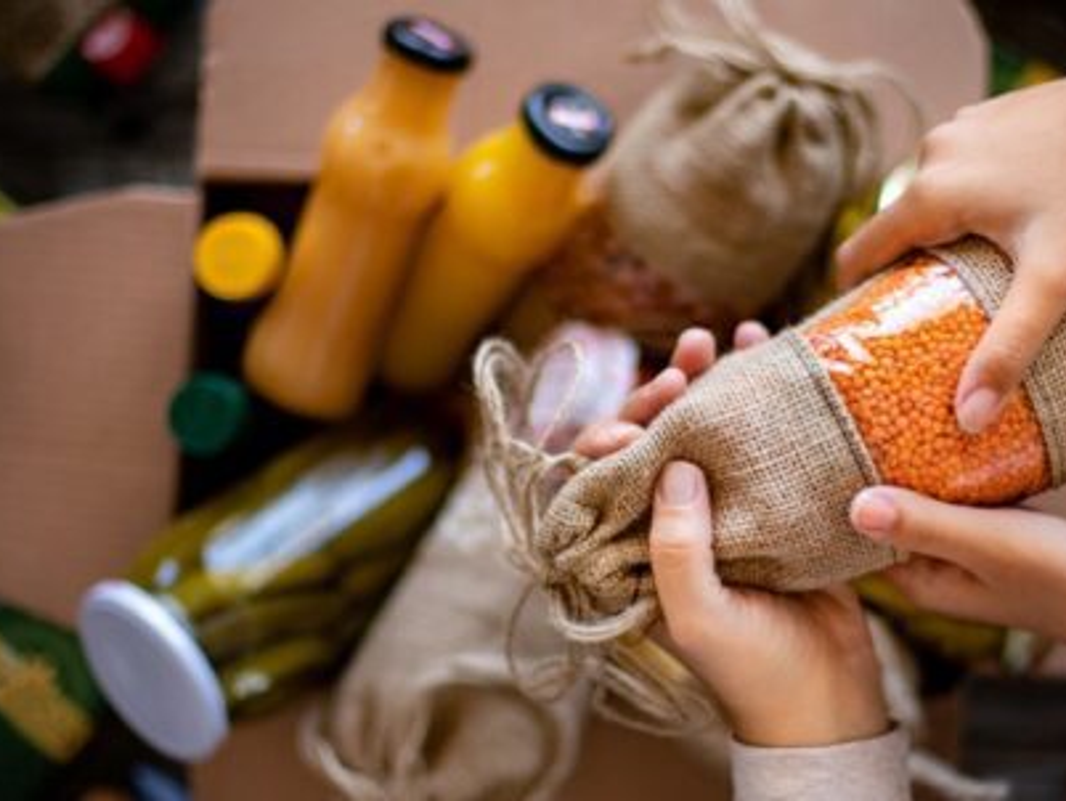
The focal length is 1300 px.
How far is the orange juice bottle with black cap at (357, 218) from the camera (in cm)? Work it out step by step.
Endpoints: (436, 20), (289, 413)
True size ≈ 21.5 cm
Size in pixels = sqrt((436 - 289)^2 + (413 - 20)^2) = 420 px
Depth = focal length * true size / size in pixels = 1300 * 21.5 / 420 = 66.5 cm
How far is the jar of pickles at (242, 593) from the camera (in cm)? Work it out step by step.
Endpoints: (107, 700), (450, 459)
True size ≈ 22.9 cm
Size in pixels = sqrt((450 - 107)^2 + (700 - 459)^2) = 419 px
Depth = focal length * true size / size in pixels = 1300 * 22.9 / 419 = 71.1 cm
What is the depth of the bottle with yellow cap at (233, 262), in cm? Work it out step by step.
Endpoints: (192, 257), (285, 257)
True size ≈ 4.9 cm
Size in pixels = 285 - 192 = 93 px
Depth = focal length * true size / size in pixels = 1300 * 4.9 / 93 = 68.5 cm
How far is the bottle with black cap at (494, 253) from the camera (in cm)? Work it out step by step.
Endpoints: (569, 81), (414, 392)
True size ≈ 17.3 cm
Size in pixels = sqrt((569 - 414)^2 + (392 - 81)^2) = 347 px
Depth = focal length * true size / size in pixels = 1300 * 17.3 / 347 = 64.8 cm
